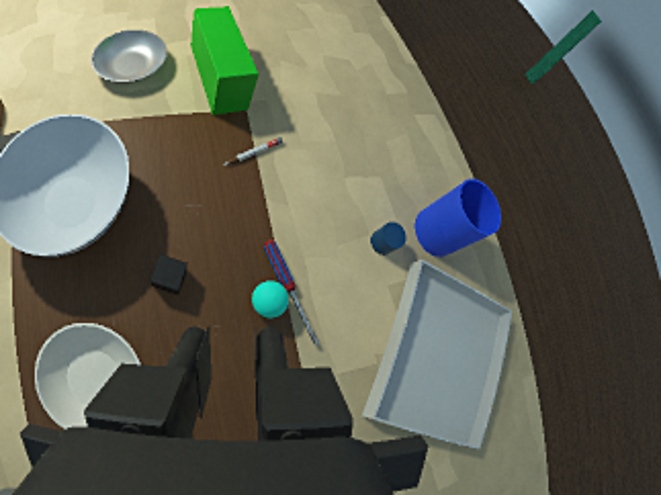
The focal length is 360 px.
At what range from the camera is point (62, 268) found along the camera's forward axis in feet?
1.124

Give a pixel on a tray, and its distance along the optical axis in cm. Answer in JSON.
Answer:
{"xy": [441, 358], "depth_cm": 50.1}

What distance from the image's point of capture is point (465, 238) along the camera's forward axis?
1.569ft

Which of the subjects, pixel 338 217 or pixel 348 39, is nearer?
pixel 338 217

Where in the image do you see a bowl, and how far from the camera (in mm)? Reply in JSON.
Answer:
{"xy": [78, 369], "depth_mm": 318}

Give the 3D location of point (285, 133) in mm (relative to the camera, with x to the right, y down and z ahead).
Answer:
(-64, -168, 514)

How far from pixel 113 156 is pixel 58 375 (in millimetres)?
269

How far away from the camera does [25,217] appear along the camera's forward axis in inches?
12.68

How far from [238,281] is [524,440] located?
0.569 meters

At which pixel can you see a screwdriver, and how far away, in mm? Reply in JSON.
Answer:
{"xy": [287, 281], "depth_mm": 432}

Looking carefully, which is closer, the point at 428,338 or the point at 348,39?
the point at 428,338

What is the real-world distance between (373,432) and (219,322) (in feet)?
0.810

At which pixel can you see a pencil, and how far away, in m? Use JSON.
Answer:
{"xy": [256, 150], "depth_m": 0.477}

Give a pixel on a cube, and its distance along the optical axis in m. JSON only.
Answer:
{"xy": [168, 275], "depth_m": 0.363}

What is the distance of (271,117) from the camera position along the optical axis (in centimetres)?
51.3

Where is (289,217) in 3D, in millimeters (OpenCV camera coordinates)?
(-54, -39, 476)

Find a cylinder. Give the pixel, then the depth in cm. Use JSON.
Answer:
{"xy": [387, 238], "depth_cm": 48.4}

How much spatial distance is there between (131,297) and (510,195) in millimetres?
2138

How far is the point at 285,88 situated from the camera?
0.541 metres

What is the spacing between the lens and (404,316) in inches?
18.67

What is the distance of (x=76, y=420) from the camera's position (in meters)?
0.289

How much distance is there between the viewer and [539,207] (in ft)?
6.905
